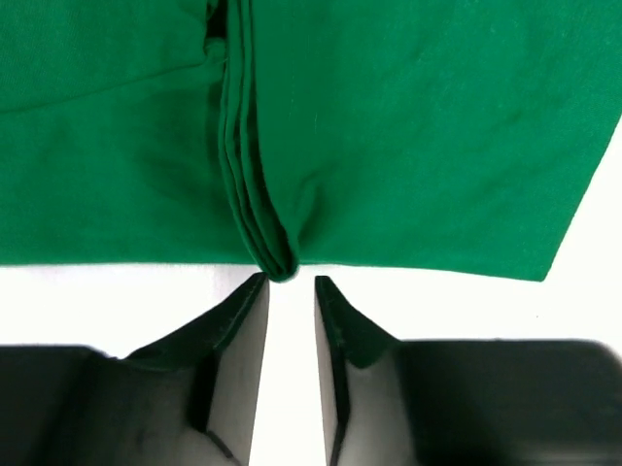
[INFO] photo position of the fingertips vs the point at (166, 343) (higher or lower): higher
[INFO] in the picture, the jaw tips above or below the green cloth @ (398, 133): below
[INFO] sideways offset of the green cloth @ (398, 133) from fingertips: 4.4 cm right
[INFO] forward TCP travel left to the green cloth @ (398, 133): 5.4 cm
